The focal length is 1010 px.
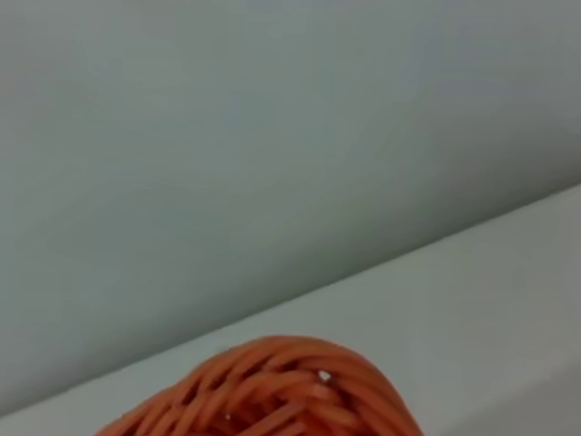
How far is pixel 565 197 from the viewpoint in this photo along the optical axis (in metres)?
0.389

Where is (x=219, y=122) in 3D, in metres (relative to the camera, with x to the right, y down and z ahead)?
(-0.027, -0.036, 0.381)

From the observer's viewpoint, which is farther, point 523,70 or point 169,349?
point 169,349

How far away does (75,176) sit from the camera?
406 mm

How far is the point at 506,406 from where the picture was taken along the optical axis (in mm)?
354

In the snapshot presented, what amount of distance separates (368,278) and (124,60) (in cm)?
14.4

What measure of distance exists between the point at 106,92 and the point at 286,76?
67mm

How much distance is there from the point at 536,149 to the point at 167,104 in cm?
14.1

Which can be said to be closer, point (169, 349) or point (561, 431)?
point (561, 431)

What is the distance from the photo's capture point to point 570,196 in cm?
38.8

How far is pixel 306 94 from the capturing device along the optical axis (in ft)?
1.211

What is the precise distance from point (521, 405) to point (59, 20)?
0.205 metres

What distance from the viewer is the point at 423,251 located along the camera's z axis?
42.0 cm

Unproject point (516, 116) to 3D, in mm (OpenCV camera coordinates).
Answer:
(83, -37, 377)

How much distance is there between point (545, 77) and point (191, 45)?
0.408 ft

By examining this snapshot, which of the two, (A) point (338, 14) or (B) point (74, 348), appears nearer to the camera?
(A) point (338, 14)

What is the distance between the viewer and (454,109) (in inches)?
14.77

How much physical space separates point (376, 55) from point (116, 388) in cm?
24.0

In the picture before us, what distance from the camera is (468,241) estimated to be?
408 mm

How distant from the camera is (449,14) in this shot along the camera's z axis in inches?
13.38

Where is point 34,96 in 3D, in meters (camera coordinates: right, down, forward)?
(-0.095, -0.045, 0.371)
